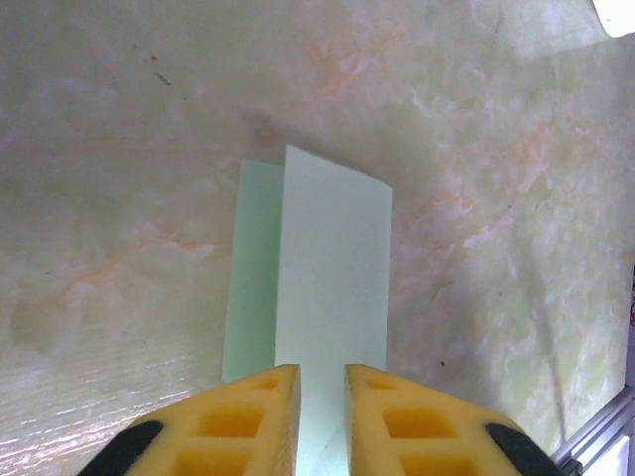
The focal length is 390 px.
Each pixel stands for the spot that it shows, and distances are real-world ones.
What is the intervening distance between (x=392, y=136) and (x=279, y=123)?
7.7 cm

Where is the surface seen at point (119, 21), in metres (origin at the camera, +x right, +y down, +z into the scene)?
(-0.073, -0.079, 0.142)

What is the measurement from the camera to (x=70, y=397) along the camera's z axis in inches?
5.63

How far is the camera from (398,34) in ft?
0.740

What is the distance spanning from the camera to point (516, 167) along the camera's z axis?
1.039 ft

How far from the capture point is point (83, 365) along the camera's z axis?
0.474 feet

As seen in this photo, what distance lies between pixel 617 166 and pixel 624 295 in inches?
7.04

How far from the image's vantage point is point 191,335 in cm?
16.8

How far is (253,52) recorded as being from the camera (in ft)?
0.569

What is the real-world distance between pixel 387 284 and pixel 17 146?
0.187 meters

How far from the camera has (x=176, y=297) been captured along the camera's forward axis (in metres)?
0.163

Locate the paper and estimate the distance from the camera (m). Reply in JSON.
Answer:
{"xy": [332, 279], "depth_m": 0.203}

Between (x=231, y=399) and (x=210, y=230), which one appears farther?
(x=210, y=230)

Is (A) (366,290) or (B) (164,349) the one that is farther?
(A) (366,290)

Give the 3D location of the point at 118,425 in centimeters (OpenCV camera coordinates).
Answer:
(-7.8, 7.4, 15.1)

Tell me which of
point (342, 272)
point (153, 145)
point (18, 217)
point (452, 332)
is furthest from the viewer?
point (452, 332)

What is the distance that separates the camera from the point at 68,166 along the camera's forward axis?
136mm

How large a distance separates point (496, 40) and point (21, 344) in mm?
333
